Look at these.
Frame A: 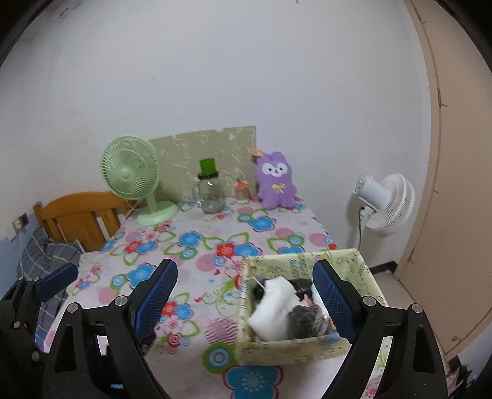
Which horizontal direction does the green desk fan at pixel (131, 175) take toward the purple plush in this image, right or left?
right
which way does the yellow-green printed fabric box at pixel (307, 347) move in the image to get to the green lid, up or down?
up
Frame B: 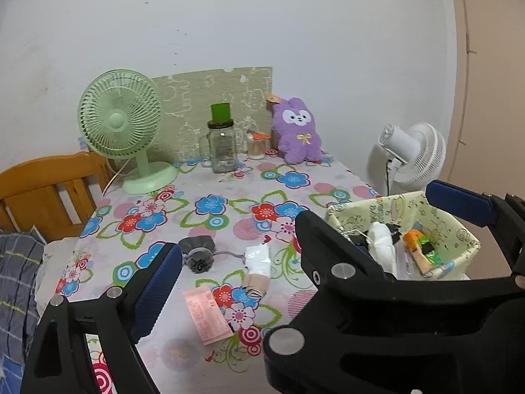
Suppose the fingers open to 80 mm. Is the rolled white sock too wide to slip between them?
no
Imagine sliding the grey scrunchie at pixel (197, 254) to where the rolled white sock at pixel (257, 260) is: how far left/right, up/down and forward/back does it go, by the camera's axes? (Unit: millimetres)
right 87 mm, then down 12 mm, then forward 17 mm
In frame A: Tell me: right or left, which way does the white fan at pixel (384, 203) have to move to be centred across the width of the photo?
left
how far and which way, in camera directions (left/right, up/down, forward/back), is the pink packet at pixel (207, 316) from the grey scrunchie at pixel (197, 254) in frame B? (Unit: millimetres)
right 24 mm, then down 66 mm, then back 64 mm
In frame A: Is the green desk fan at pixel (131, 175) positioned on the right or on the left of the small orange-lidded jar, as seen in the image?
left
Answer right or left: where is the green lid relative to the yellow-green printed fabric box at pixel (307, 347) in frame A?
left
